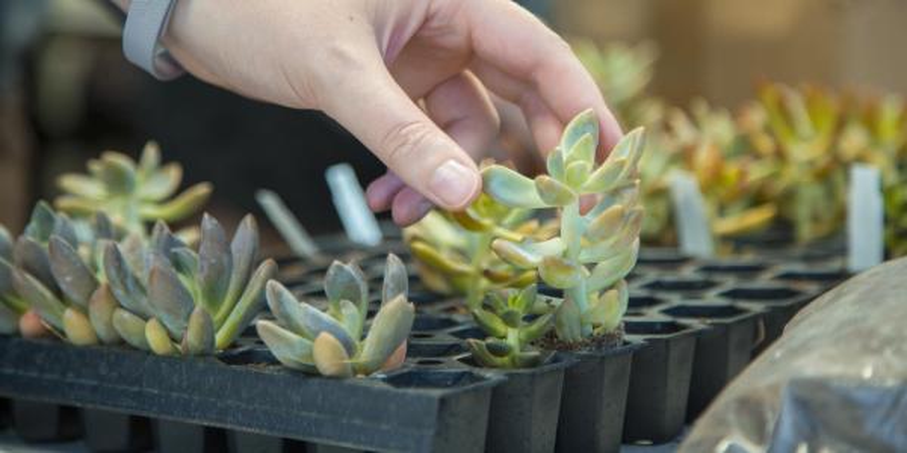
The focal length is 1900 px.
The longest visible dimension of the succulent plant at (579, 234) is 9 cm.
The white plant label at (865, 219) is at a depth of 99 cm.
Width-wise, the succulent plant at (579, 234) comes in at 6 cm.
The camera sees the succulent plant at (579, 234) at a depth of 78 cm.
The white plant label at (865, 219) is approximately 2 cm in width.
